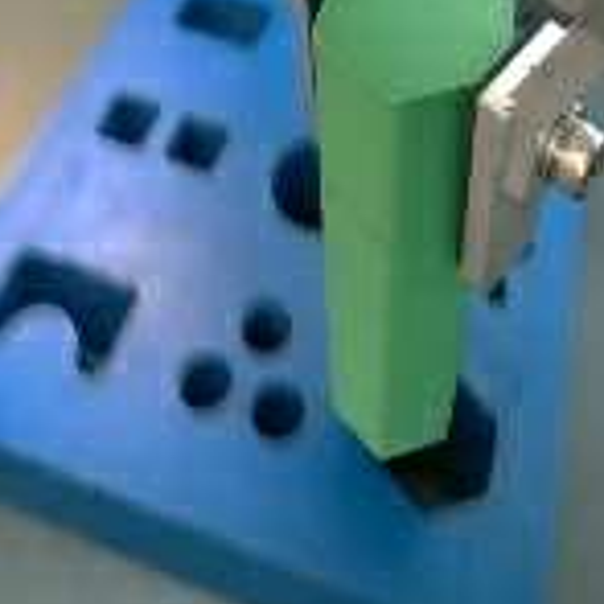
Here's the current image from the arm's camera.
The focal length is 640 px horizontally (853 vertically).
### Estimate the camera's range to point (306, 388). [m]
0.228

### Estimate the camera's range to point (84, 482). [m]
0.217

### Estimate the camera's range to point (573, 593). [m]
0.240

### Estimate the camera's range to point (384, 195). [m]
0.126

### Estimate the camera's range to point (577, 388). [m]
0.282

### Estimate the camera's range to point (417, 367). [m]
0.162

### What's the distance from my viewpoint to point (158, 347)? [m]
0.238

